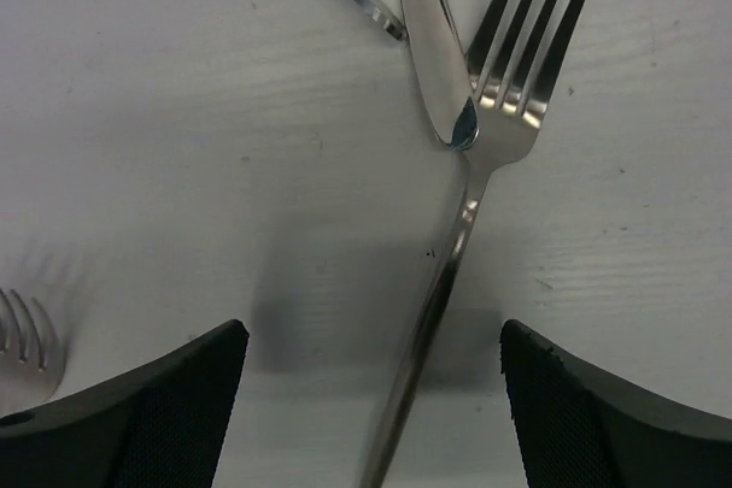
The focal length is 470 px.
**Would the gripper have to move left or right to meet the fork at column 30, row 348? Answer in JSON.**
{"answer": "left"}

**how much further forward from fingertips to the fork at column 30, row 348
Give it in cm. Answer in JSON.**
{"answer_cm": 0.8}

